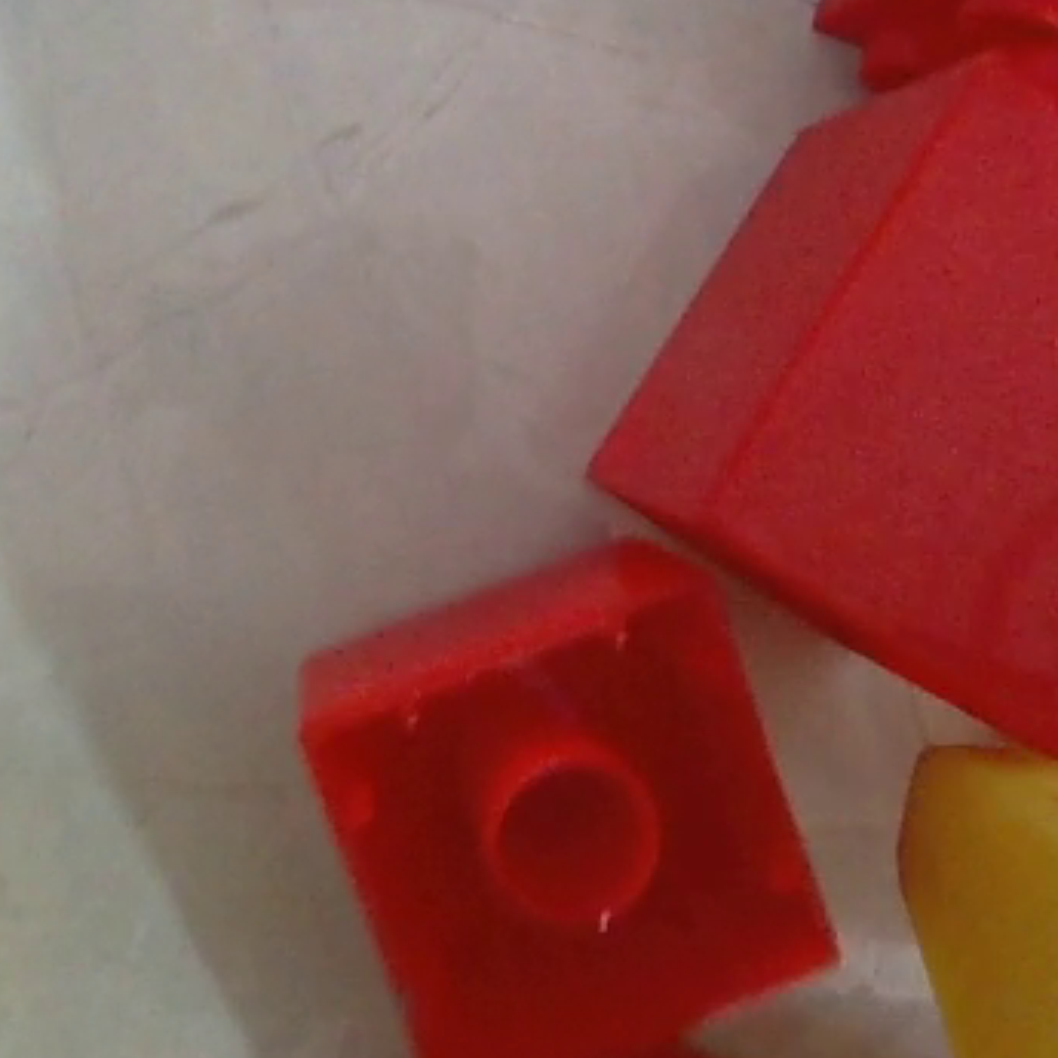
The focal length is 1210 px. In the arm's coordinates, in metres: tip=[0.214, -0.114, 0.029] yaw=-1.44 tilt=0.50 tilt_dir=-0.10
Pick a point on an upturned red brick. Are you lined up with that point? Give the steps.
Upturned red brick: pixel (562, 823)
Spot straight below the gripper: (424, 815)
Error right in the image ≈ 0.009 m
Error up in the image ≈ 0.001 m
Image right, in the arm's axes = (cos(yaw), sin(yaw)) = (cos(-1.44), sin(-1.44)) = (0.130, -0.991)
Image up, in the arm's axes = (-sin(yaw), cos(yaw)) = (0.991, 0.130)
Move = error right * image right + error up * image up = 0.009 * (0.130, -0.991) + 0.001 * (0.991, 0.130) = (0.002, -0.009) m
Goal = tip + move = (0.214, -0.114) + (0.002, -0.009) = (0.216, -0.123) m
Distance to move = sqrt(0.002^2 + (-0.009)^2) = 0.009 m
Lined up (within 0.02 m)? 0.009 < 0.02, so yes
